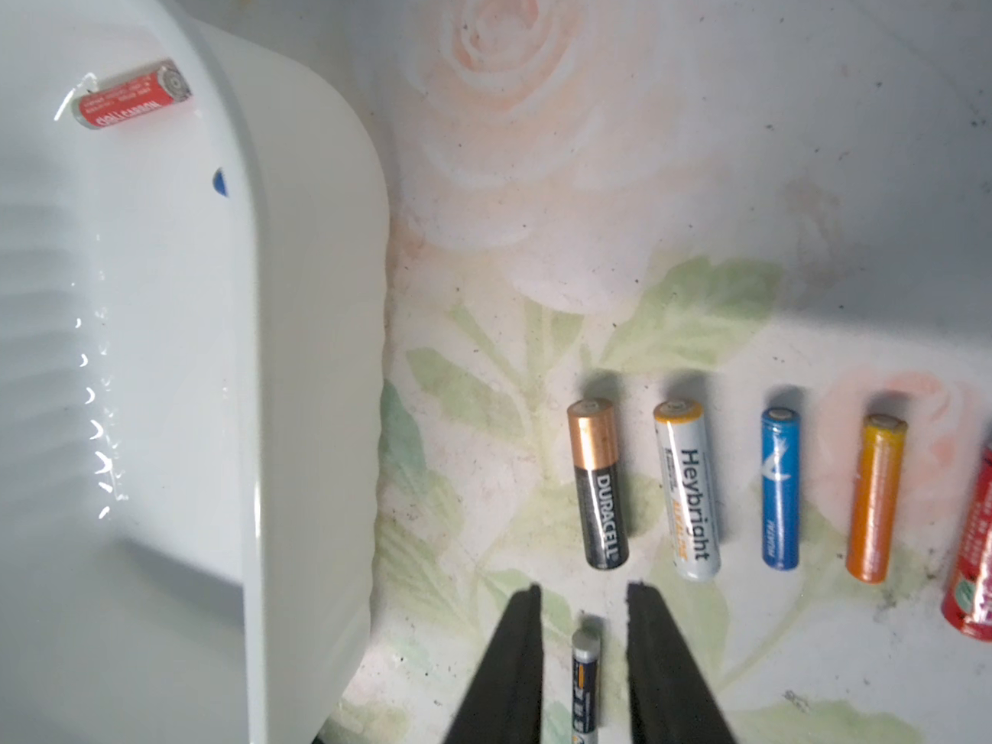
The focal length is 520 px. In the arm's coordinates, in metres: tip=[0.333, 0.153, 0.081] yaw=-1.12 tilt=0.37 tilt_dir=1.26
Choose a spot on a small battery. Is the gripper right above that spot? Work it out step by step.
Small battery: at (586, 683)
Spot straight below the gripper: (632, 437)
Offset right in the image ≈ -0.012 m
Offset up in the image ≈ -0.082 m
Image right, in the arm's axes = (cos(yaw), sin(yaw)) = (cos(-1.12), sin(-1.12)) = (0.436, -0.900)
Image up, in the arm's axes = (-sin(yaw), cos(yaw)) = (0.900, 0.436)
Move = offset right × image right + offset up × image up = -0.012 × (0.436, -0.900) + (-0.082) × (0.900, 0.436) = (-0.079, -0.025) m
Target = tip + move = (0.333, 0.153) + (-0.079, -0.025) = (0.254, 0.128) m
Distance to move = √((-0.079)² + (-0.025)²) = 0.083 m
Lined up (within 0.02 m)? 0.083 ≥ 0.02, so no
